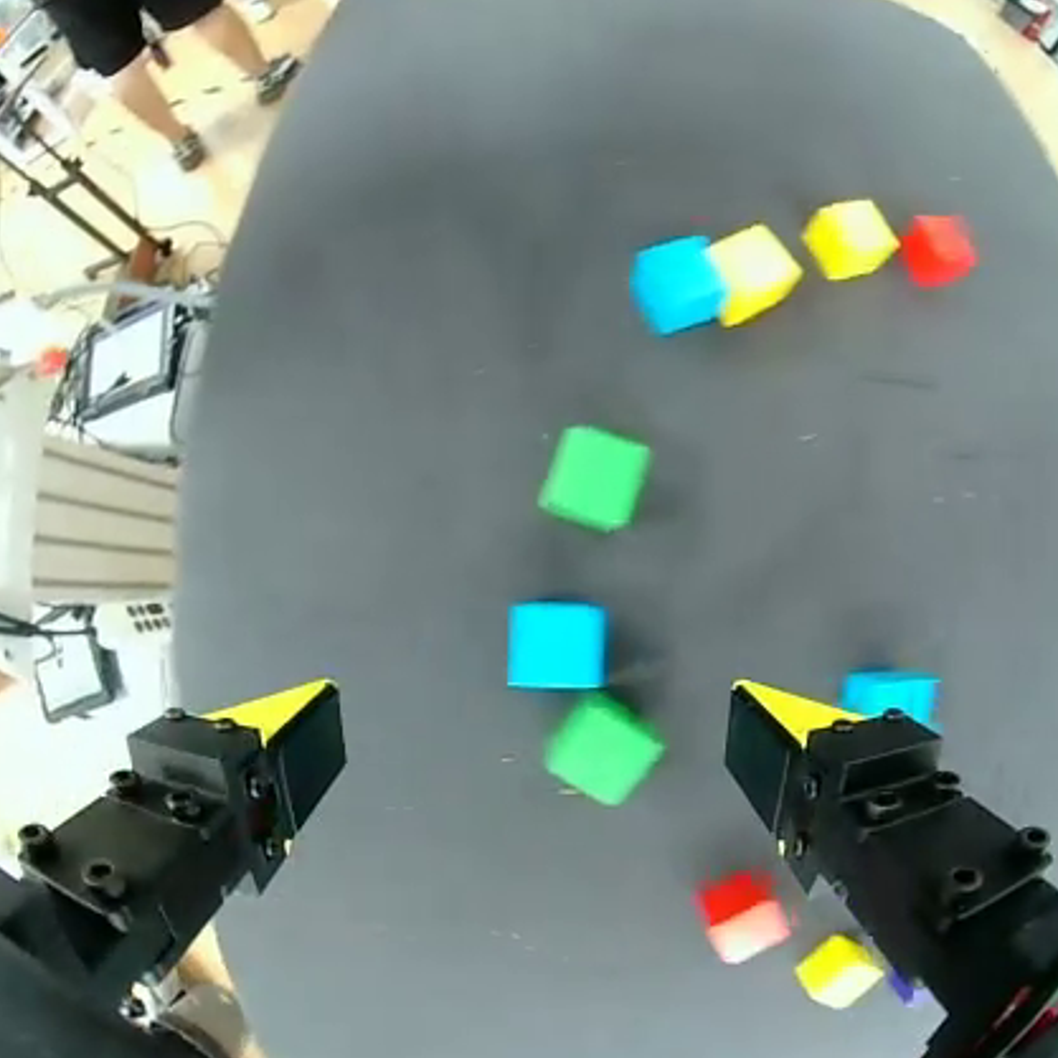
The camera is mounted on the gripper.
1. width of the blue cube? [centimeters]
3.4
